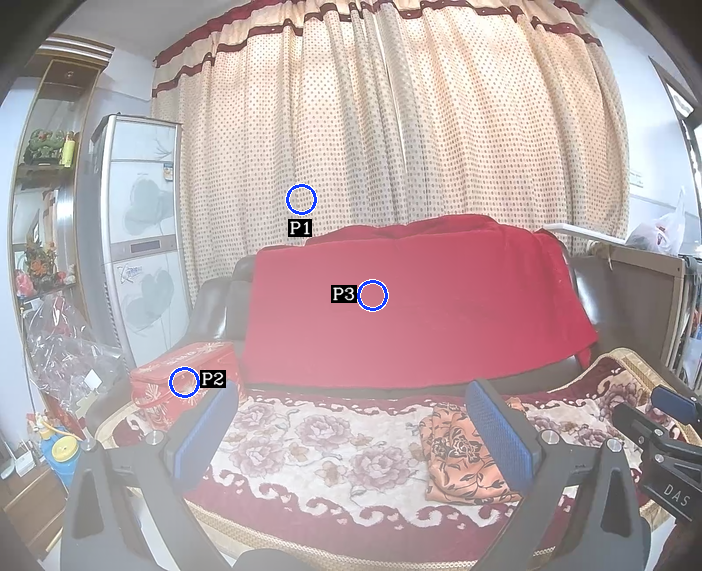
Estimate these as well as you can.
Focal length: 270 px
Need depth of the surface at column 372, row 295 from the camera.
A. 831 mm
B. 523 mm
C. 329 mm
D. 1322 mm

A

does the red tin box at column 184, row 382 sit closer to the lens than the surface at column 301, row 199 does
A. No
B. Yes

B

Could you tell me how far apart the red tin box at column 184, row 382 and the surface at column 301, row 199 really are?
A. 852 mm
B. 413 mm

A

